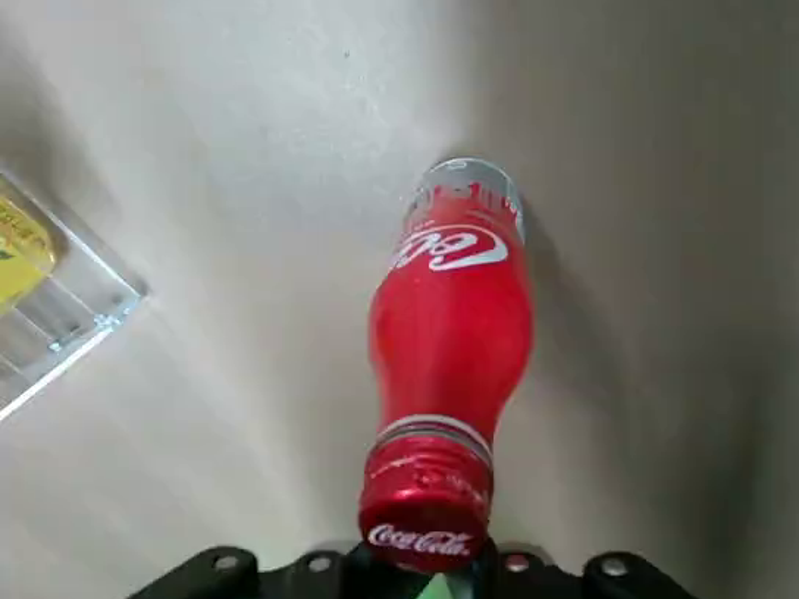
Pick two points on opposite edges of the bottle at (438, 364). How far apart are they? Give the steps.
Real span ≈ 4.3 cm
Edges: (372, 361), (524, 369)
Span in the image = √((524 − 372)² + (369 − 361)²) = 152 px
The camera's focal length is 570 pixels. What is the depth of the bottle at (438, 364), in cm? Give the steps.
Depth = focal length × real span ÷ span in the image = 570 × 4.3 ÷ 152 = 16.1 cm
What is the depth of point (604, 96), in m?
0.236
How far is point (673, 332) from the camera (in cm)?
30.1
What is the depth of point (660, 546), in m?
0.412
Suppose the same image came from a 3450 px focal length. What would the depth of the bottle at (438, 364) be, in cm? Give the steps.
Depth = focal length × real span ÷ span in the image = 3450 × 4.3 ÷ 152 = 97.6 cm
